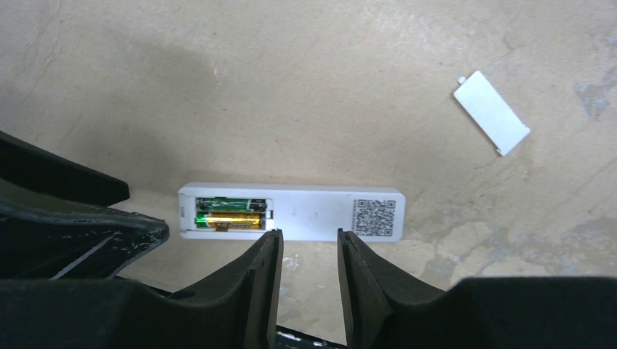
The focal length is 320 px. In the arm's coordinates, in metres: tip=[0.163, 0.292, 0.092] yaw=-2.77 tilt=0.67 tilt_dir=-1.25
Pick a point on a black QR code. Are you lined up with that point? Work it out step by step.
Black QR code: pixel (373, 211)
Where the gripper would land if lowered vertically: (308, 206)
Error right in the picture ≈ 0.043 m
Error up in the picture ≈ -0.004 m
Picture right, in the arm's axes = (cos(yaw), sin(yaw)) = (cos(-2.77), sin(-2.77)) = (-0.932, -0.363)
Picture up, in the arm's axes = (-sin(yaw), cos(yaw)) = (0.363, -0.932)
Move = error right × picture right + error up × picture up = 0.043 × (-0.932, -0.363) + (-0.004) × (0.363, -0.932) = (-0.042, -0.012) m
Target = tip + move = (0.163, 0.292) + (-0.042, -0.012) = (0.121, 0.280) m
Length of the move = √((-0.042)² + (-0.012)²) = 0.044 m
Lined up (within 0.02 m)? 0.044 ≥ 0.02, so no
